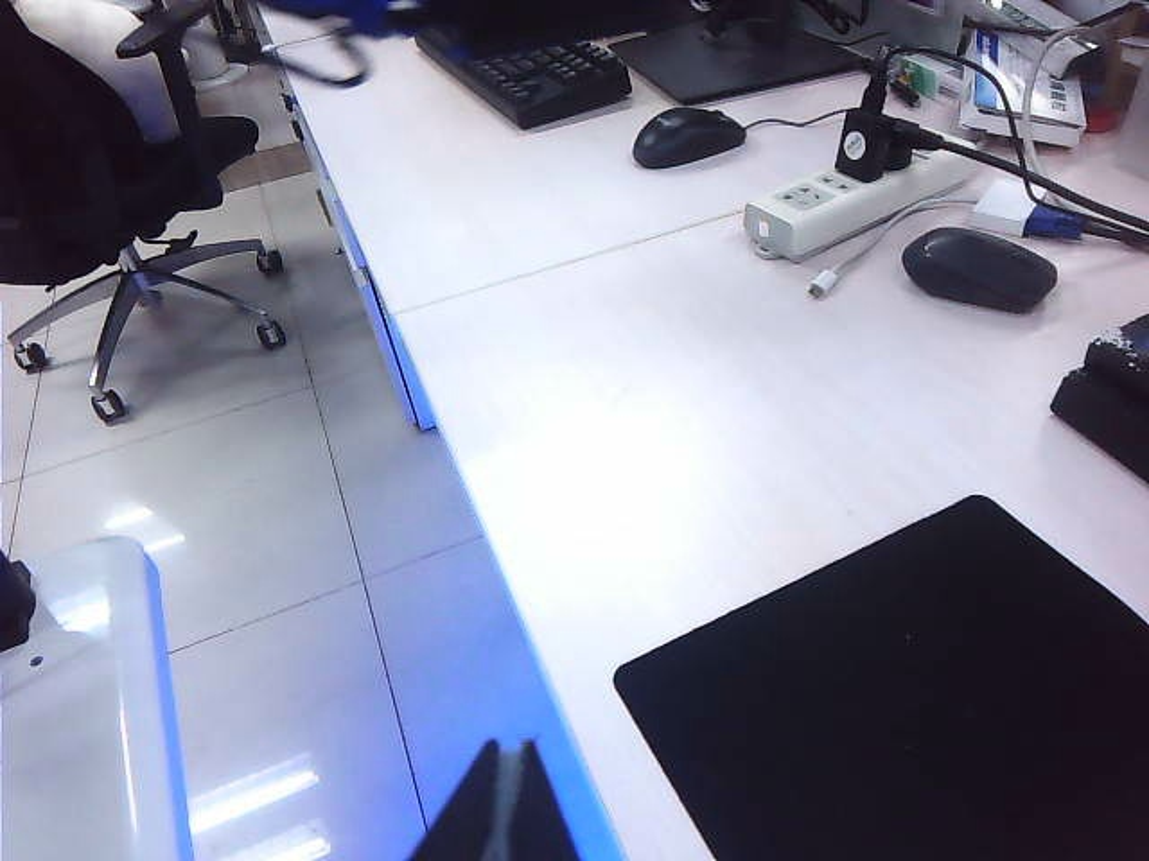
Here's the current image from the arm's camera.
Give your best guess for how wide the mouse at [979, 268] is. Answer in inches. I'd estimate 2.0 in.
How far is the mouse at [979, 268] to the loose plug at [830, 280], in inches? Looks like 3.7 in.
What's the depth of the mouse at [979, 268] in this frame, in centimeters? It's roughly 54.4 cm from the lens.
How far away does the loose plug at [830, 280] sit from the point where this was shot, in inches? The depth is 23.0 in.
